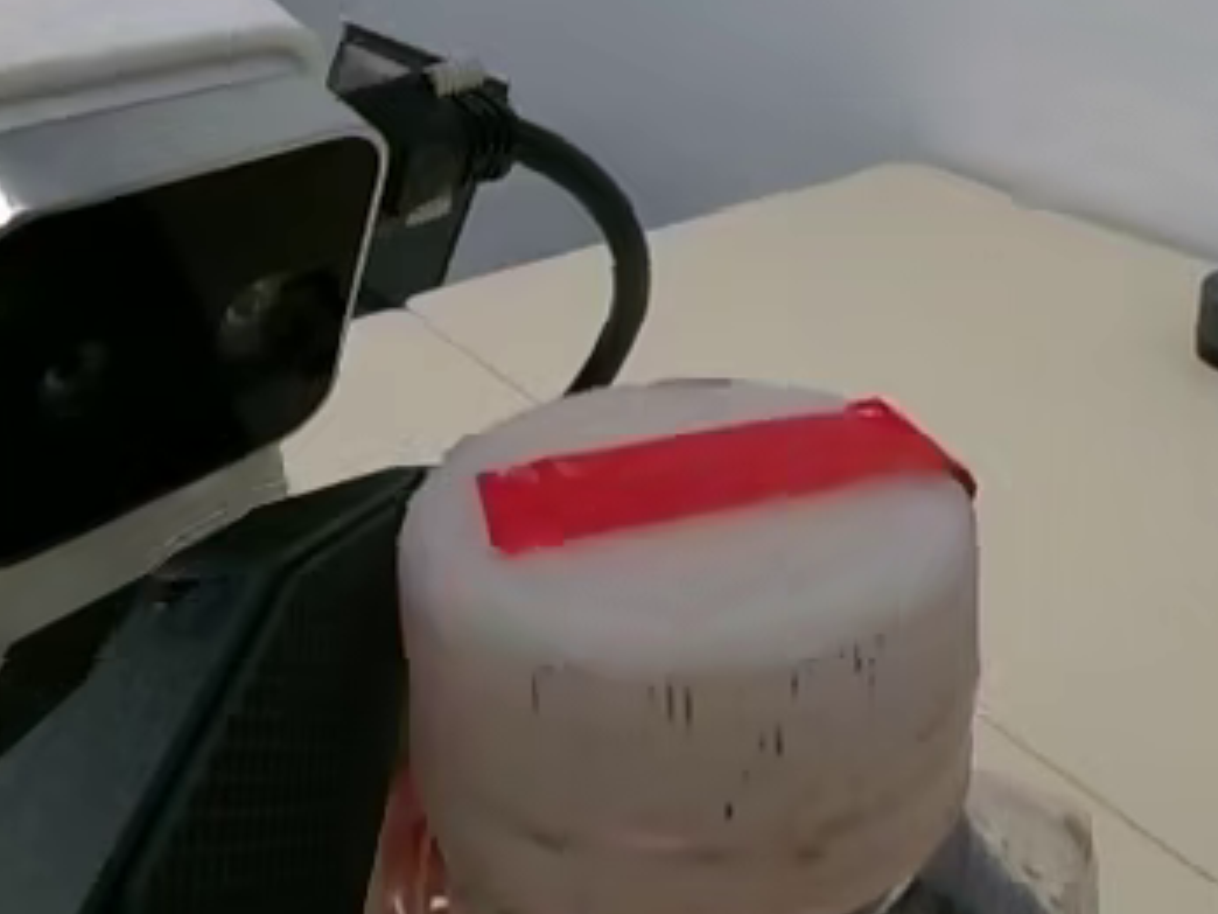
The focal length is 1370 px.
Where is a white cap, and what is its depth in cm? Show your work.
Pixel: (698, 726)
Edge pixels: (410, 676), (977, 660)
Size in pixels = sqrt((977 - 410)^2 + (676 - 660)^2) = 567 px
True size: about 3.8 cm
Distance from the camera = focal length * true size / size in pixels = 1370 * 3.8 / 567 = 9.2 cm
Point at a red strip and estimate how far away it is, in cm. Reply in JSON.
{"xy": [628, 485], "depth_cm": 8.8}
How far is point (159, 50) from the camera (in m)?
0.120
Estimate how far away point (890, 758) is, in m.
0.092
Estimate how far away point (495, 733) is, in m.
0.089
